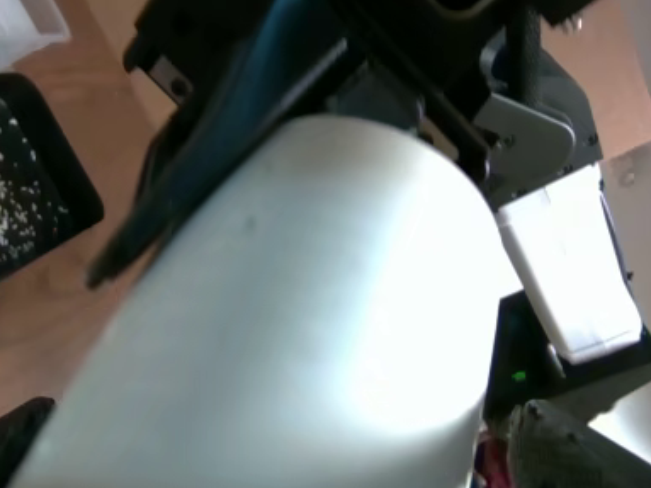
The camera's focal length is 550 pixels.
depth of point (418, 427)
(A) 2.7 centimetres (B) 5.6 centimetres (C) 3.9 centimetres (D) 8.0 centimetres

(D)

Give me the depth of point (255, 17).
(A) 14.6 centimetres (B) 5.4 centimetres (C) 24.1 centimetres (D) 8.9 centimetres

(A)

What's the depth of point (587, 378) in this frame?
(A) 24.4 centimetres (B) 56.2 centimetres (C) 37.0 centimetres

(C)

is point (291, 17) more distant from the lens than point (206, 174)
(A) Yes (B) No

(A)

how far between point (376, 335) and point (418, 427)
Report lengths in centimeters.

1.4 centimetres.

Could you estimate how far point (390, 274) is from the camera?
(A) 2.1 centimetres (B) 9.2 centimetres (C) 4.3 centimetres (D) 1.0 centimetres

(B)

Please tell me the depth of point (376, 335) as seen from the camera.
(A) 8.4 centimetres (B) 17.8 centimetres (C) 3.9 centimetres

(A)

